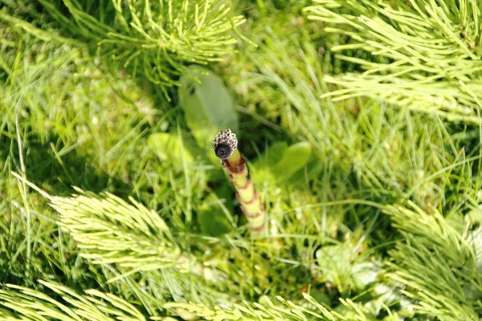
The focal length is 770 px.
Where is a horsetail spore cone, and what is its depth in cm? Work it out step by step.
Pixel: (240, 179)
Edge pixels: (220, 130), (262, 233)
Size in pixels = √((262 - 220)² + (233 - 130)²) = 111 px
True size ≈ 6.2 cm
Distance = focal length × true size / size in pixels = 770 × 6.2 / 111 = 43.0 cm
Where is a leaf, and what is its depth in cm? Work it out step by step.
Pixel: (206, 106)
Edge pixels: (194, 65), (214, 158)
Size in pixels = √((214 - 194)² + (158 - 65)²) = 95 px
True size ≈ 6.3 cm
Distance = focal length × true size / size in pixels = 770 × 6.3 / 95 = 51.1 cm
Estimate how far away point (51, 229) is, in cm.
49.2
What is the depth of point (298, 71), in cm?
52.8
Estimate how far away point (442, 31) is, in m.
0.418
